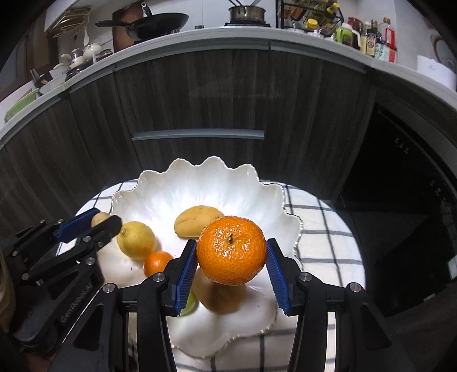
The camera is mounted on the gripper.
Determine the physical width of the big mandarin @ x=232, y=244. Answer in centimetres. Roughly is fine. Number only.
4
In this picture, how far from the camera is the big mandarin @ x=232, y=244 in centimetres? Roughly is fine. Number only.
10
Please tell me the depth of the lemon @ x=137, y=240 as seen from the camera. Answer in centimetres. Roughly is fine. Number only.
20
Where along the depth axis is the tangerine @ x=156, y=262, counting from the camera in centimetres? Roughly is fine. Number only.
19
